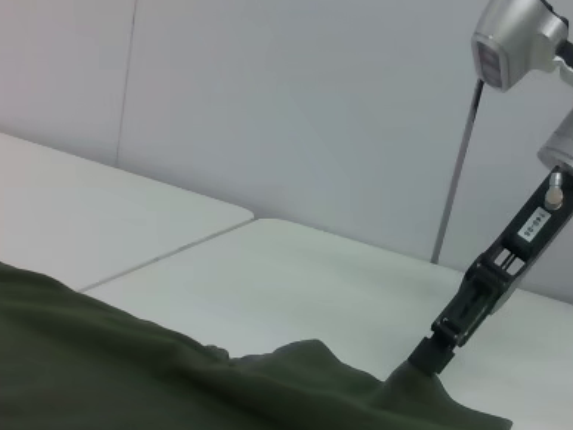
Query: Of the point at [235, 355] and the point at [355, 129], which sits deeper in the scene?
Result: the point at [355, 129]
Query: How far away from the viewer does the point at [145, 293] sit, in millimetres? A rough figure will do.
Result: about 648 mm
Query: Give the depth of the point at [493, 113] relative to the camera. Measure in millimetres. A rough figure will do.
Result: about 792 mm
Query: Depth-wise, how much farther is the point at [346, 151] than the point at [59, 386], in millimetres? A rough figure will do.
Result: about 363 mm
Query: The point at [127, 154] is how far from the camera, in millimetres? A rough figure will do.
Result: about 953 mm
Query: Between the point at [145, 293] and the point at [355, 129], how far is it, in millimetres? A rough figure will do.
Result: about 293 mm
